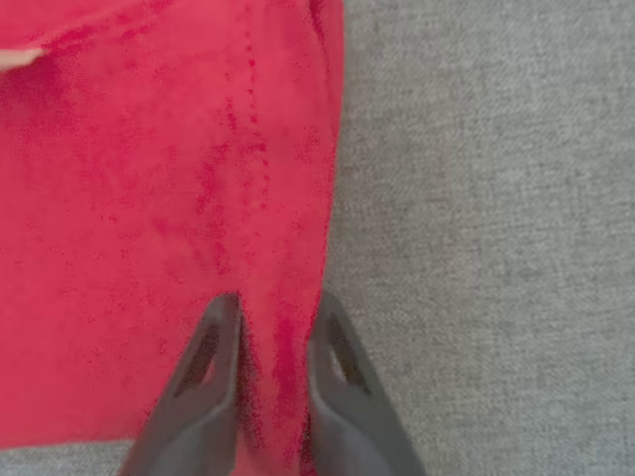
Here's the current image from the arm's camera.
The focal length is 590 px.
Tell me whether the spot at (87,119) is closer to the camera than the spot at (341,341). Yes or no?
no
Guess how far the spot at (172,142) is from the lens.
The spot at (172,142) sits about 12.2cm away.
Tell me how far into the scene the spot at (222,248) sits, measured from the camera.
About 12.0cm from the camera.
